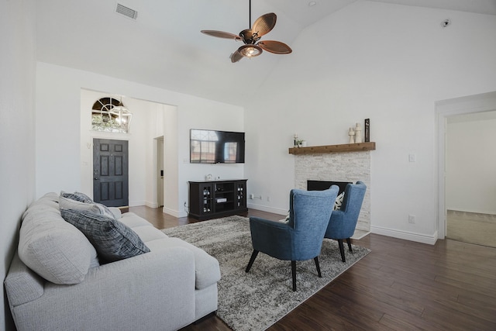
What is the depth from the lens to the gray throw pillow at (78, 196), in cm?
244.7
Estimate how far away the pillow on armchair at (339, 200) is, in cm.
301.4
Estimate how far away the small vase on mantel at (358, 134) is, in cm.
410.5
